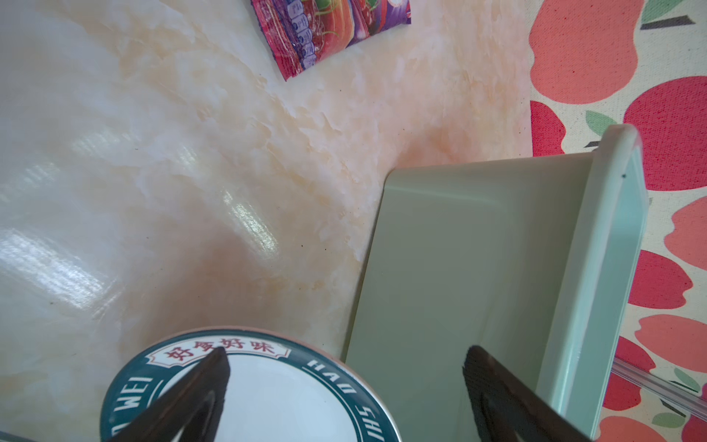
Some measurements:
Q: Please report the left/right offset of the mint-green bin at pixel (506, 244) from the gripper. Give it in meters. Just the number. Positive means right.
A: 0.117
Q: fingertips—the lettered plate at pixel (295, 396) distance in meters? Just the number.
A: 0.078
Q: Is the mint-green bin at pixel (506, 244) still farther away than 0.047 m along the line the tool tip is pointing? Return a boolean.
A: True
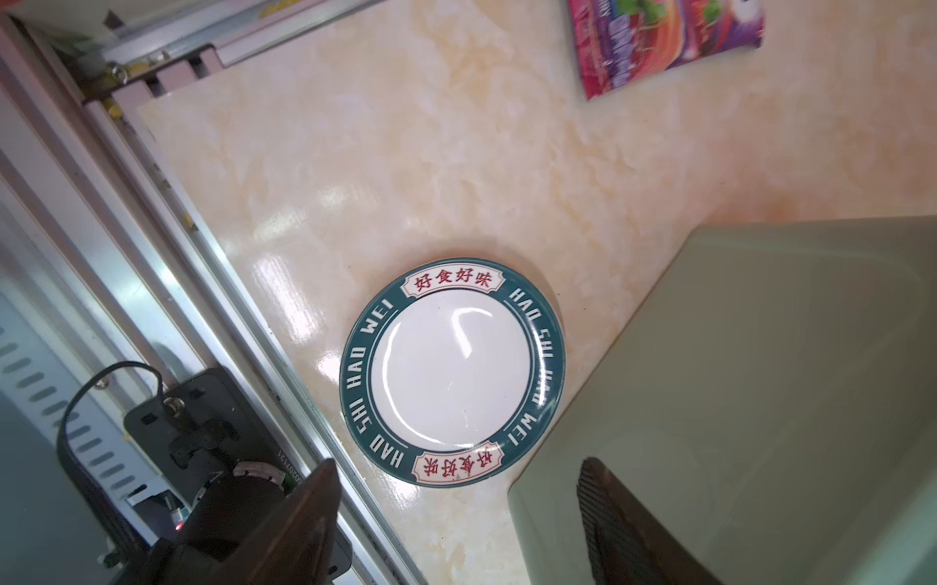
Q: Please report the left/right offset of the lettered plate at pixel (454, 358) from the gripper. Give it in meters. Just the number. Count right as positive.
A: -0.003
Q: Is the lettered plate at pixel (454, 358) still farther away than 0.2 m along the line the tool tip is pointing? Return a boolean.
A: False
